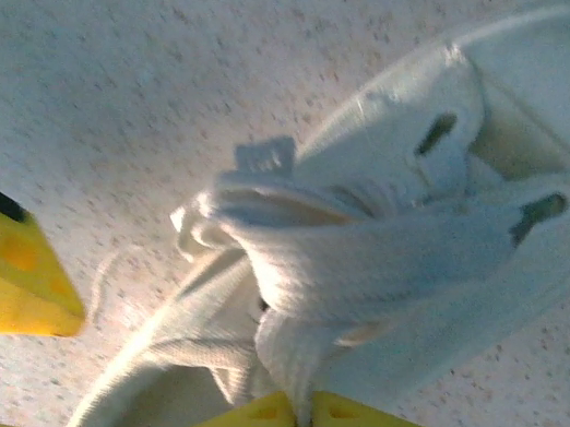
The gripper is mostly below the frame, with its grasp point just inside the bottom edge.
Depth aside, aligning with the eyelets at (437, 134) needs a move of 4 cm to the right and 5 cm up.
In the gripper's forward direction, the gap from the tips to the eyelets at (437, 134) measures 6 cm.
